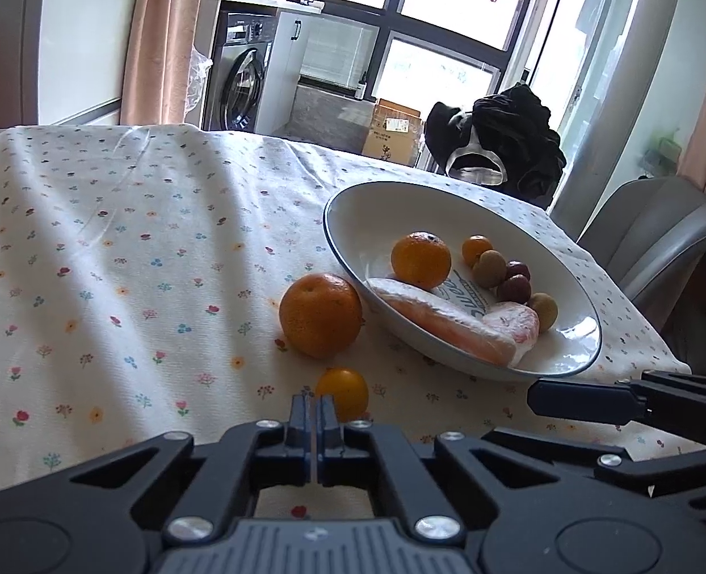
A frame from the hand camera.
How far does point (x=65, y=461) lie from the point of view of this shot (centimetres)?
Around 12.5 cm.
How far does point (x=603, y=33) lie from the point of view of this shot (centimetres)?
Around 114.4 cm.
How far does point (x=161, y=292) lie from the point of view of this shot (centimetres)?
Around 21.8 cm.
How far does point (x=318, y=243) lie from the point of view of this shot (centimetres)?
Around 30.1 cm.
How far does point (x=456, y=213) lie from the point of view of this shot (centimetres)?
Around 34.8 cm.
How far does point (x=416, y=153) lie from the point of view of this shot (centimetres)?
Around 241.6 cm.
